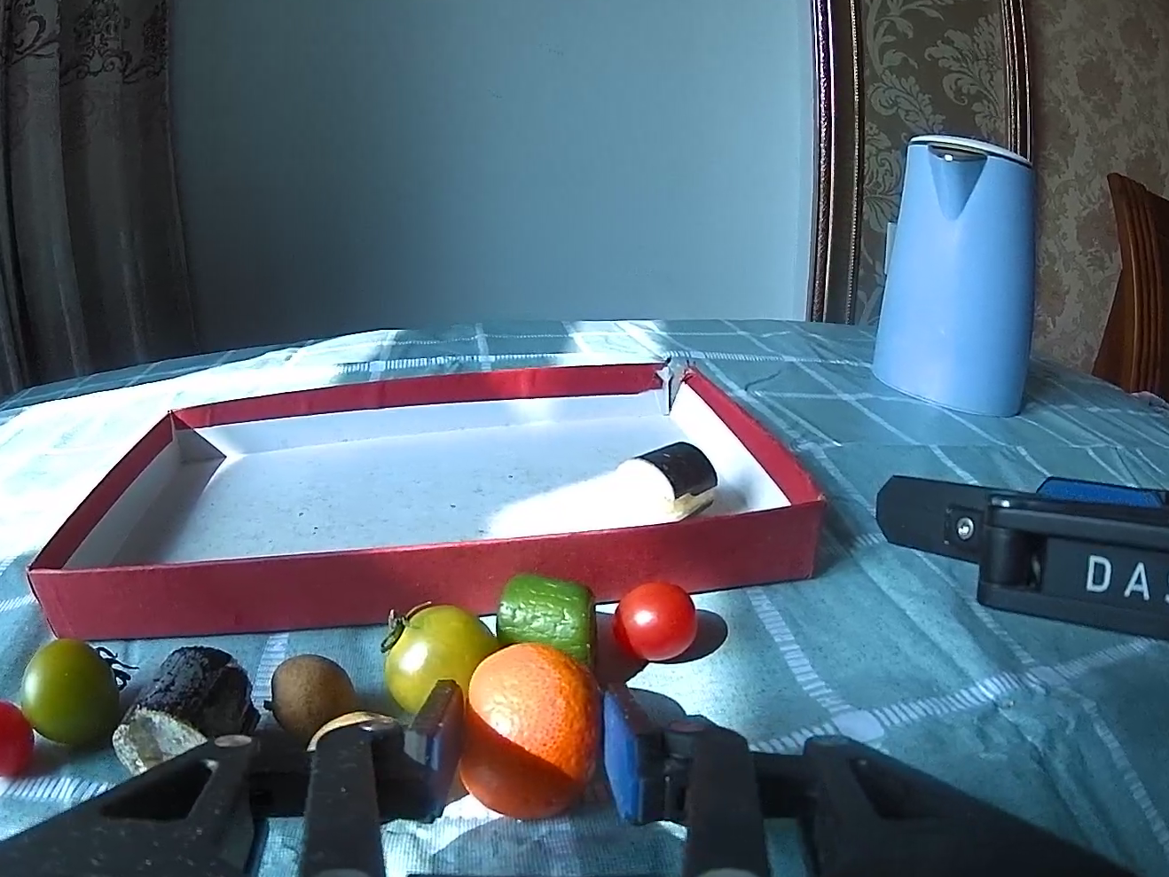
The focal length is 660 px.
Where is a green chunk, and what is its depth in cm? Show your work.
Location: (541, 608)
Edges: (499, 603), (595, 627)
Size in pixels = √((595 - 499)² + (627 - 603)²) = 99 px
Actual size ≈ 3.0 cm
Distance = focal length · actual size / size in pixels = 660 · 3.0 / 99 = 20.0 cm
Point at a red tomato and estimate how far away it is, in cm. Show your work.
Location: (654, 620)
Edges: (614, 621), (696, 621)
Size in pixels = 696 - 614 = 82 px
Actual size ≈ 2.7 cm
Distance = focal length · actual size / size in pixels = 660 · 2.7 / 82 = 21.7 cm
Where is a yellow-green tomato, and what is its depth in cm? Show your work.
Location: (432, 645)
Edges: (384, 667), (499, 645)
Size in pixels = √((499 - 384)² + (667 - 645)²) = 117 px
Actual size ≈ 3.4 cm
Distance = focal length · actual size / size in pixels = 660 · 3.4 / 117 = 19.2 cm
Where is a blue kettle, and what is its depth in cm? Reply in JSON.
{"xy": [960, 288], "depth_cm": 42.6}
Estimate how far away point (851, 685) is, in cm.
19.6
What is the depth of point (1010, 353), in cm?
43.4
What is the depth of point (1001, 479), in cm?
33.1
